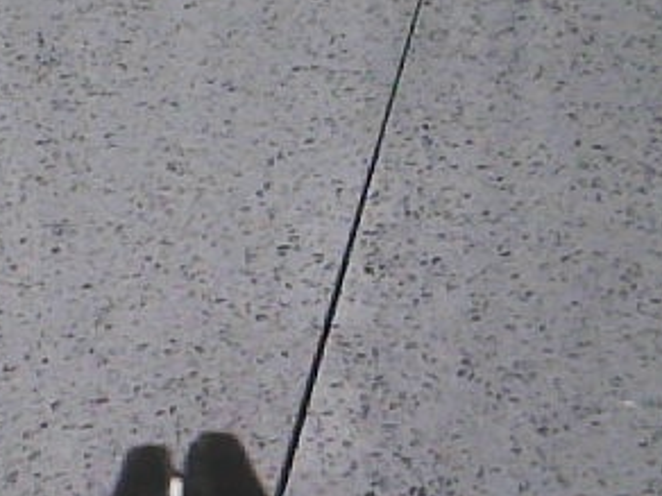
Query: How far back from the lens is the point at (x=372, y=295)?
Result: 11.7 inches or so.
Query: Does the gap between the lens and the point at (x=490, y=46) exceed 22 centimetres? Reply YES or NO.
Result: YES
